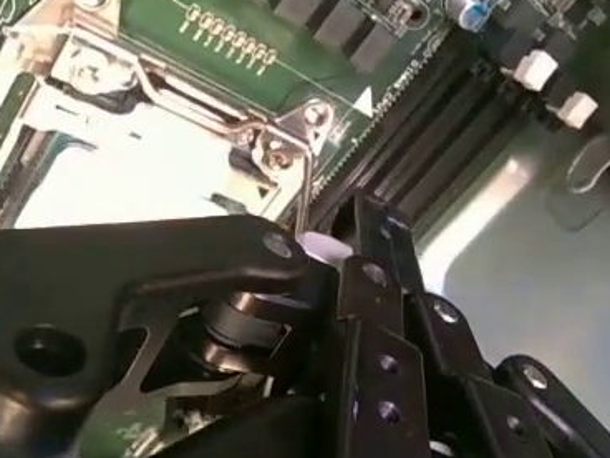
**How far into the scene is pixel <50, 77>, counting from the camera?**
~13.2 centimeters

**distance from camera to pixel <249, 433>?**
~7.7 centimeters

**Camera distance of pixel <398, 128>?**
~16.9 centimeters

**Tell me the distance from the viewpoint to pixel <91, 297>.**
~7.9 centimeters

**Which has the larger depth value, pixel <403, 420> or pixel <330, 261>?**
Pixel <330, 261>

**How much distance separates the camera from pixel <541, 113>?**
~16.3 centimeters

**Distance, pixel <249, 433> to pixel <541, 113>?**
~12.1 centimeters

